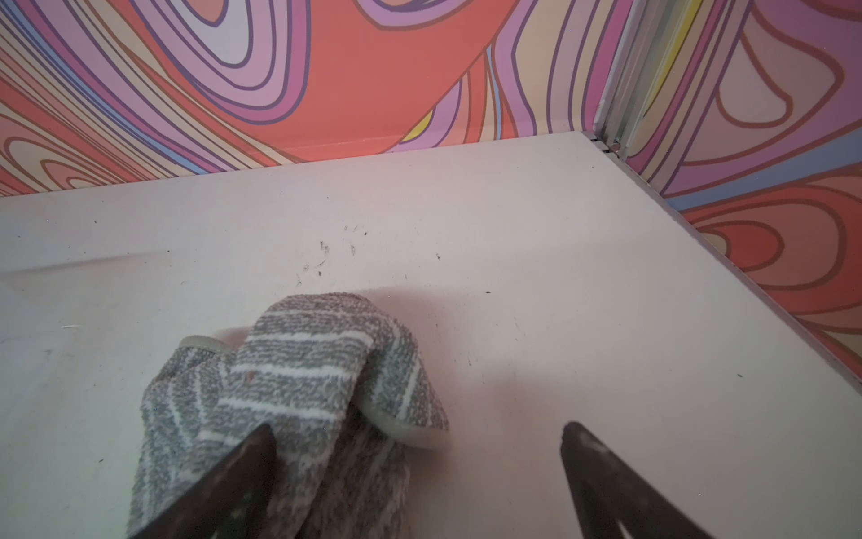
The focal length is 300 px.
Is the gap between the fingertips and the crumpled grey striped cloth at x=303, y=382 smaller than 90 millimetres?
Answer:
yes
